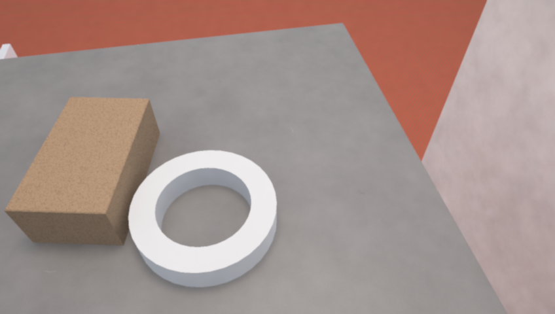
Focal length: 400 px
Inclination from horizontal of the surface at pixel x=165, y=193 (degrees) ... 90
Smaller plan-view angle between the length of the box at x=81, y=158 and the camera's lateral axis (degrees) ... 88
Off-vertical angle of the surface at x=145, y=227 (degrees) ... 90
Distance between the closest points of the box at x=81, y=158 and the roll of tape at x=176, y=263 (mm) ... 5
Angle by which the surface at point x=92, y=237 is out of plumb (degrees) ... 0
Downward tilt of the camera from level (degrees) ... 49
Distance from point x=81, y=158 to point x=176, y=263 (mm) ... 118
